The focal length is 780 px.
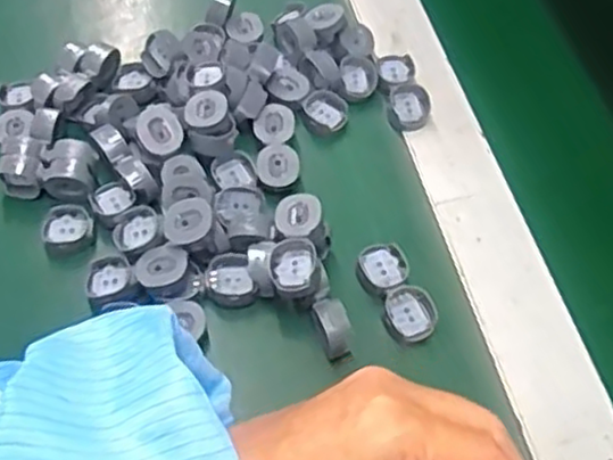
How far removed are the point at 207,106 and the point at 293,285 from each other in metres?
0.123

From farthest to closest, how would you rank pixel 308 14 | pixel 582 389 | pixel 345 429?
1. pixel 308 14
2. pixel 582 389
3. pixel 345 429

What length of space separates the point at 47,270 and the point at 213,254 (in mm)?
94

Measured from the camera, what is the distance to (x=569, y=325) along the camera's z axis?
0.421 meters

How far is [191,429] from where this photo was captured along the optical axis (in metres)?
0.287

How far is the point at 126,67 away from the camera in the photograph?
499mm

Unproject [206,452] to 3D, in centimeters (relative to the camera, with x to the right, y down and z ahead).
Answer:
(-3.6, 8.0, 28.5)

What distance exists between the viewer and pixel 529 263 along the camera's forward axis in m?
0.441

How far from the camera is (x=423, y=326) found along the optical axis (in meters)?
0.413

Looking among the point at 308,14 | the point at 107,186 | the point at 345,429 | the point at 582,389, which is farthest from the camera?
the point at 308,14

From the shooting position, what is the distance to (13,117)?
46.7cm

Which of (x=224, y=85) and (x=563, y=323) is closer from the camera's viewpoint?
(x=563, y=323)

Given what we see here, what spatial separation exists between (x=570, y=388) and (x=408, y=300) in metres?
0.090

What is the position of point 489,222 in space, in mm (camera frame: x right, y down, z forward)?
(105, -5, 456)

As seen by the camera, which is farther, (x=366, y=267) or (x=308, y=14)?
(x=308, y=14)

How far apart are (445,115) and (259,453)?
0.890 ft

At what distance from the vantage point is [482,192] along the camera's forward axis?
1.534 feet

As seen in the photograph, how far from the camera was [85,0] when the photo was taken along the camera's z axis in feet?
1.800

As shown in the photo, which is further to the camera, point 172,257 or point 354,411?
point 172,257

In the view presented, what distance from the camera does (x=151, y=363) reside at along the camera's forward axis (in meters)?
0.302

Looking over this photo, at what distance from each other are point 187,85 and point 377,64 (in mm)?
127

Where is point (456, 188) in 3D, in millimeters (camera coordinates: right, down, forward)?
(89, -25, 469)

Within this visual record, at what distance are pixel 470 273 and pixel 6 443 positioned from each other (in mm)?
259
